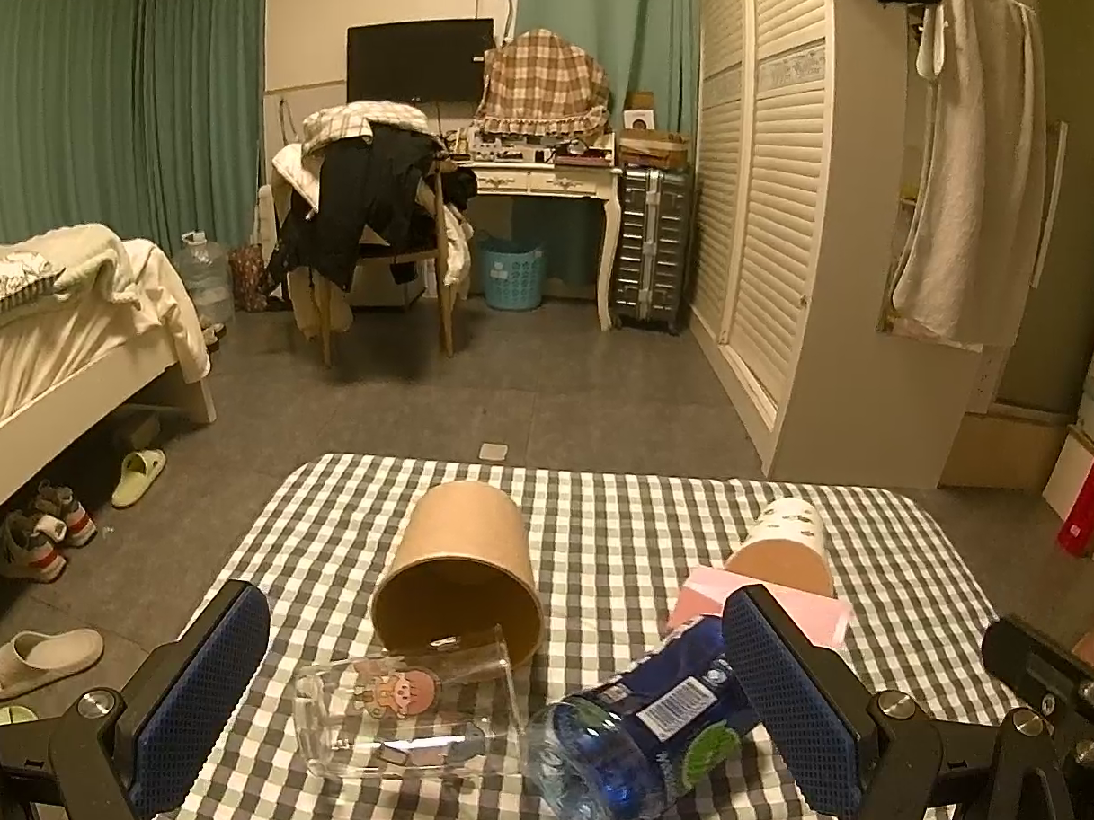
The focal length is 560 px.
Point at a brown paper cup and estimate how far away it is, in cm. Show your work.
Position in the image: (451, 542)
Edge pixels: (392, 561), (533, 578)
Apparent span = sqrt((533 - 392)^2 + (578 - 561)^2) = 142 px
Real span: about 6.6 cm
Distance from the camera = focal length * real span / apparent span = 560 * 6.6 / 142 = 26.0 cm
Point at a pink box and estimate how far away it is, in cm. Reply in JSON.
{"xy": [821, 615], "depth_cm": 23.8}
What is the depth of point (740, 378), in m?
1.667
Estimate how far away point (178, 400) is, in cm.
151.0
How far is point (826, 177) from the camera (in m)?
0.957
